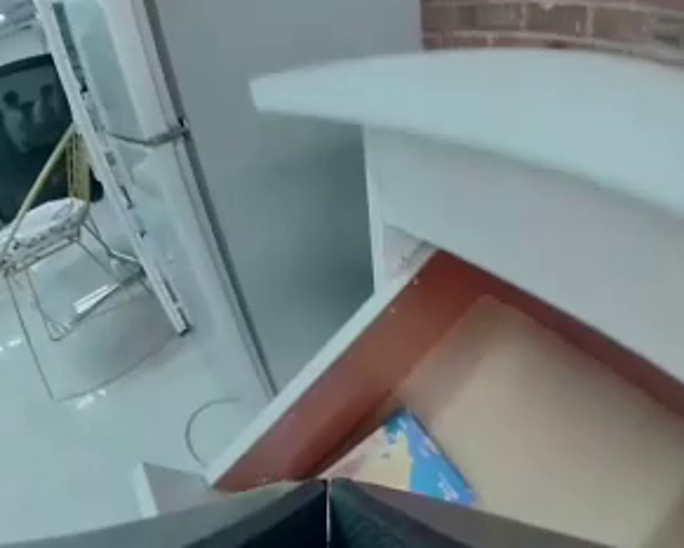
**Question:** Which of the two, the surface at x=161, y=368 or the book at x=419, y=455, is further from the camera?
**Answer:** The surface at x=161, y=368

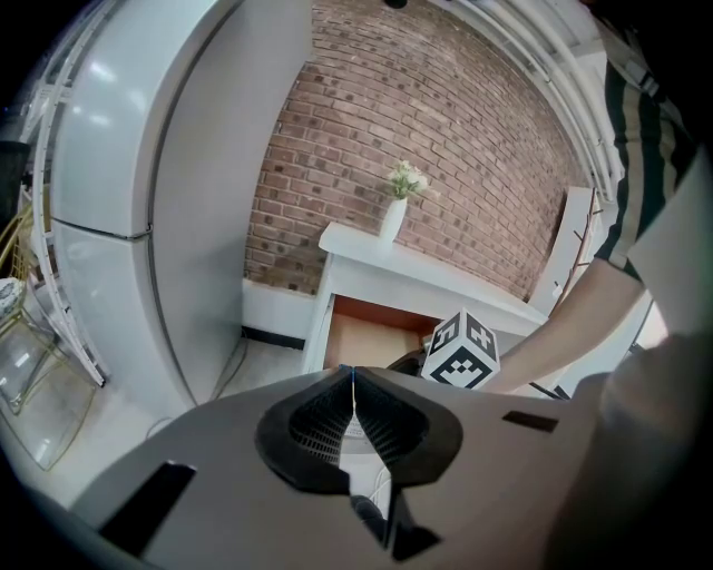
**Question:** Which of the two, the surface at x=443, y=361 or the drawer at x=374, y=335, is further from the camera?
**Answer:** The drawer at x=374, y=335

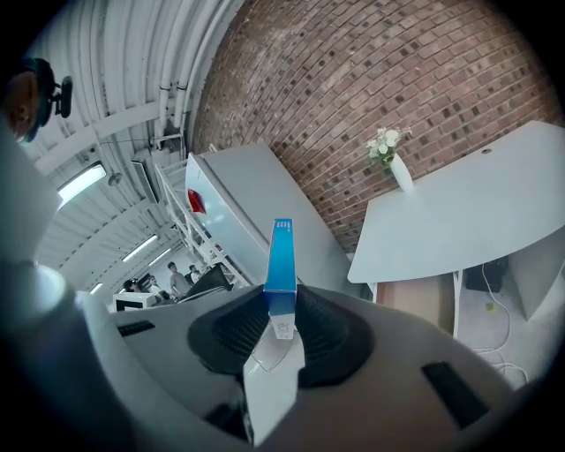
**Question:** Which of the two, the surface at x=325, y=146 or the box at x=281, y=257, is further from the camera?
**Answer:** The surface at x=325, y=146

